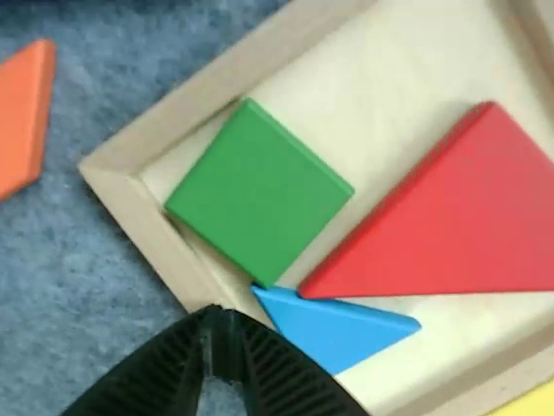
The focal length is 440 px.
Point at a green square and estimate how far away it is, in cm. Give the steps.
Location: (258, 192)
Edges: (206, 151), (310, 242)
Apparent span = sqrt((310 - 206)**2 + (242 - 151)**2) = 138 px
True span ~ 3.6 cm
Distance = focal length * true span / apparent span = 440 * 3.6 / 138 = 11.5 cm
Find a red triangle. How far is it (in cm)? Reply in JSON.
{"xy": [451, 236], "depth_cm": 11.3}
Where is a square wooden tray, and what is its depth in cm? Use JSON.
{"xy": [139, 209], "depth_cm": 11.5}
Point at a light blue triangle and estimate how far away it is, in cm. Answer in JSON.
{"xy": [334, 327], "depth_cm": 12.2}
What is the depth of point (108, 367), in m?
0.13
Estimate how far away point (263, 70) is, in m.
0.11
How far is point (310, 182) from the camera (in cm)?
11.2
